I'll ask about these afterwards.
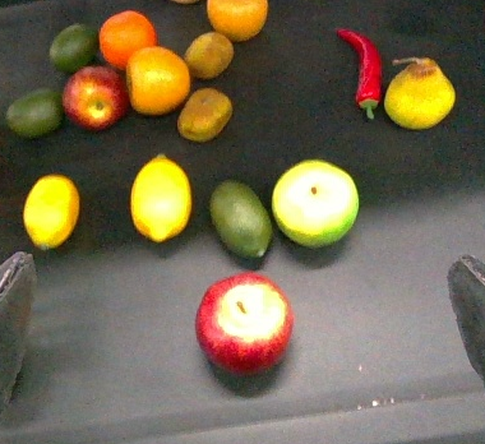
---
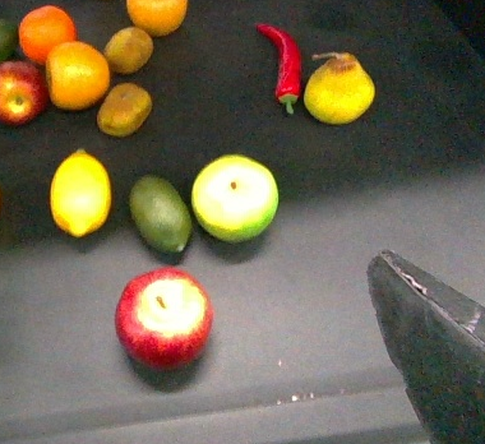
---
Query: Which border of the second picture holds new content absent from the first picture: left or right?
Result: Right
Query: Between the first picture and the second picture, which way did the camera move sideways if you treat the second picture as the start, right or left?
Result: Left
